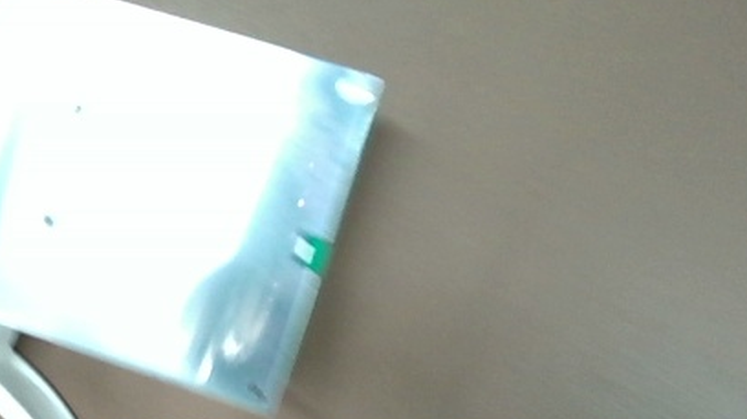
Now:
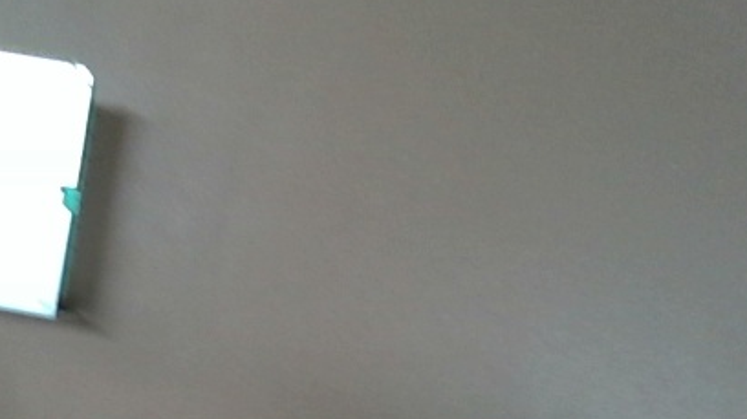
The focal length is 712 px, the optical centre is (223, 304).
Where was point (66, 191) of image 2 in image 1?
[310, 241]
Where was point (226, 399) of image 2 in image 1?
out of view
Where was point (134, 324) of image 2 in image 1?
[350, 408]
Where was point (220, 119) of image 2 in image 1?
[519, 152]
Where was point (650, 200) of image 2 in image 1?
out of view
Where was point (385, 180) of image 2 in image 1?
[744, 270]
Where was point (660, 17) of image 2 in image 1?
out of view
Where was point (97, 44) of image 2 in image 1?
[360, 22]
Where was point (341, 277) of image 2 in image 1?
[648, 393]
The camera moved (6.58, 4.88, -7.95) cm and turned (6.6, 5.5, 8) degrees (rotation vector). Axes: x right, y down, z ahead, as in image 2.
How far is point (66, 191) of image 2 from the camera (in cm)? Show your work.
Same point in image 1: (310, 241)
Lens distortion: small
With the camera's turn undone = (310, 241) rotated by (-6.6, -5.5, -8) degrees = (237, 317)
Shift in x = 237 − 66 = 171 px
Pixels from centre = 237 − 223 = 14 px
Depth = (focal length × move right − pixels from centre × move ahead) ÷ shift = (712 × 6.58 − 14 × (-7.95)) ÷ 171 = (4684.96 − (-111.3)) ÷ 171 = 4796.26 ÷ 171 = 28.0 cm
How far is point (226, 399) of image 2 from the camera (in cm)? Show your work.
Same point in image 1: out of view, so can't triangulate
Depth by eye ≈ 31.5 cm
